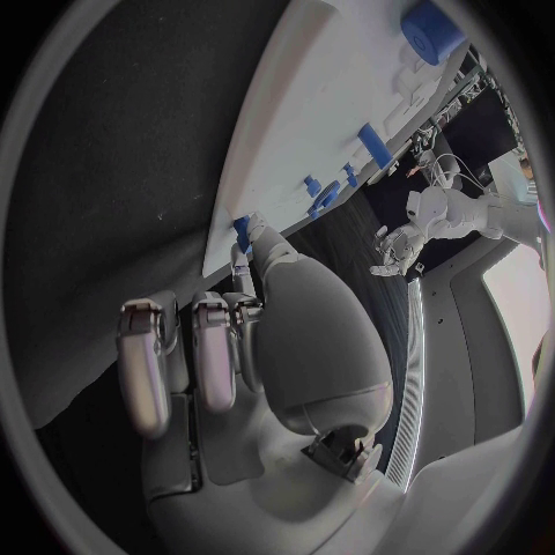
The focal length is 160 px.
Query: What depth does the camera see the spot at [213, 117] at? Say it as you would aloud.
Result: five centimetres
Query: What's the depth to the spot at [407, 353]? Say it as you would aloud.
Result: one hundred fifty-three centimetres
Query: Estimate the distance that separates the spot at [213, 117] and the spot at [302, 156]. Say it as you would aloud.
Result: six centimetres
Query: Find the distance between the spot at [302, 156] and the camera. Say it as you would aloud.
Result: nine centimetres
Query: Does the spot at [261, 199] sit beyond the 15 centimetres mark from the camera? Return a boolean.
Result: false
Query: In this picture, how far from the camera is the spot at [380, 310]? Say it as you would aloud.
Result: one hundred thirty-two centimetres
Query: The spot at [407, 353] and the spot at [357, 275]: distance? Say it as you would aloud.
Result: one hundred forty centimetres
Query: How far do you reckon the spot at [137, 239] is from the spot at [380, 310]? Say it as you would aloud.
Result: one hundred seventy-three centimetres
